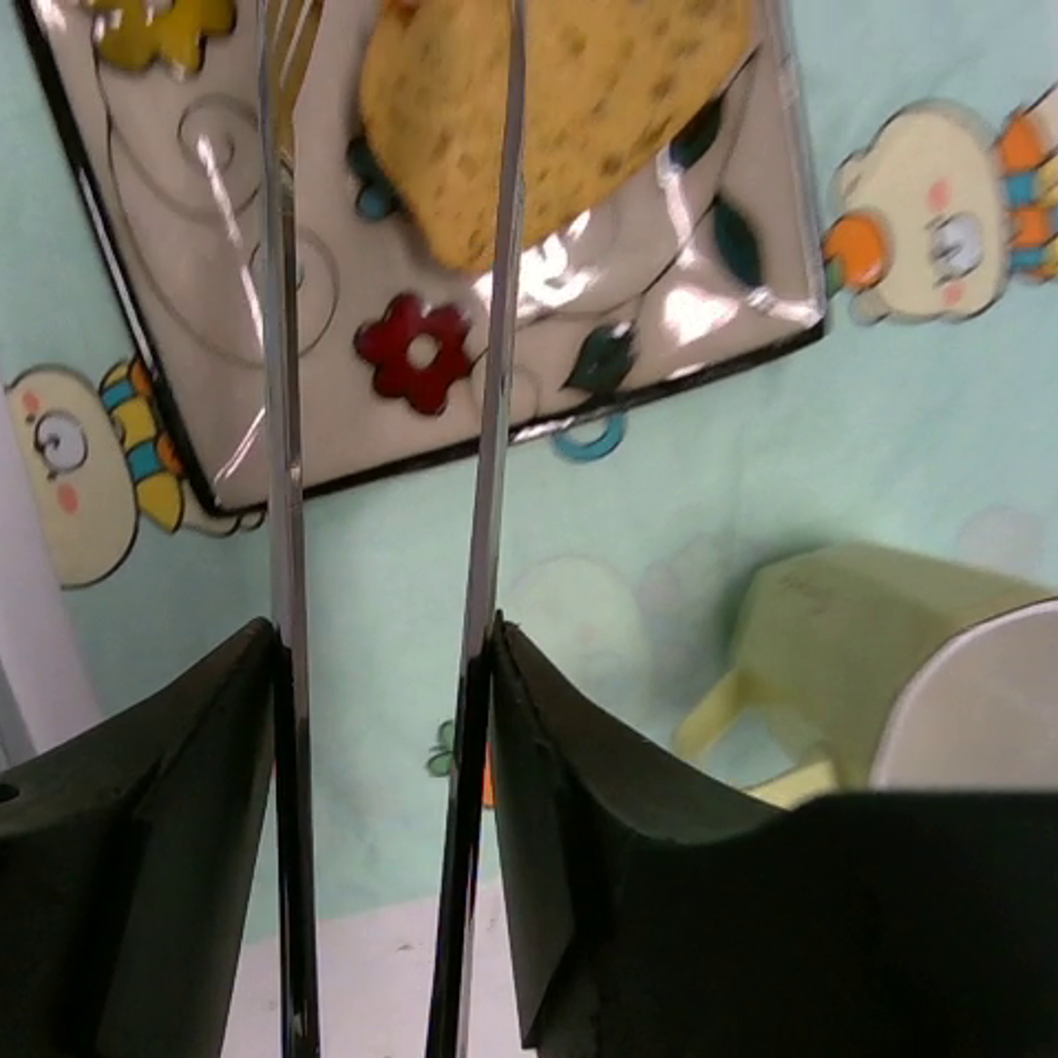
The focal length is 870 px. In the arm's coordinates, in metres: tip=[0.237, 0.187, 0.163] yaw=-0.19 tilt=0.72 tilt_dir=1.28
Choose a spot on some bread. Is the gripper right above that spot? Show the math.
Bread: pixel (623, 71)
Spot straight below the gripper: (363, 518)
Error right in the picture ~ 0.072 m
Error up in the picture ~ 0.132 m
Picture right, in the arm's axes = (cos(yaw), sin(yaw)) = (cos(-0.19), sin(-0.19)) = (0.982, -0.189)
Picture up, in the arm's axes = (-sin(yaw), cos(yaw)) = (0.189, 0.982)
Move = error right * picture right + error up * picture up = 0.072 * (0.982, -0.189) + 0.132 * (0.189, 0.982) = (0.096, 0.116) m
Target = tip + move = (0.237, 0.187) + (0.096, 0.116) = (0.333, 0.303) m
Distance to move = sqrt(0.096**2 + 0.116**2) = 0.151 m
Lined up (within 0.02 m)? 0.151 >= 0.02, so no
